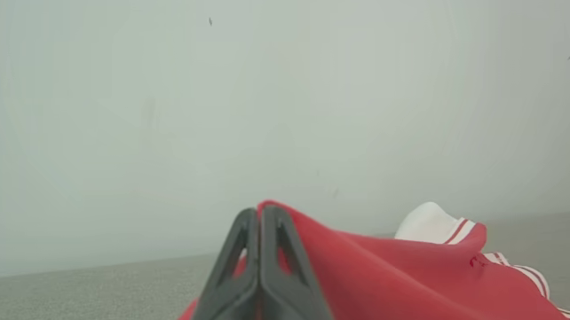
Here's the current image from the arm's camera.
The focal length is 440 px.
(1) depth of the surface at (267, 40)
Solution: Maybe 58.6 cm.
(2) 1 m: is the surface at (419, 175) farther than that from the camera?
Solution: no
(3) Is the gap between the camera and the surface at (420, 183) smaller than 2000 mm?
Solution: yes
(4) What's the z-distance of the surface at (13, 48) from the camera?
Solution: About 49.8 cm from the camera.
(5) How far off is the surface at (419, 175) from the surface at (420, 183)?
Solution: Best guess: 1.6 cm.
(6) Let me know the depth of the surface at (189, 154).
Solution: It's roughly 58.8 cm from the lens.
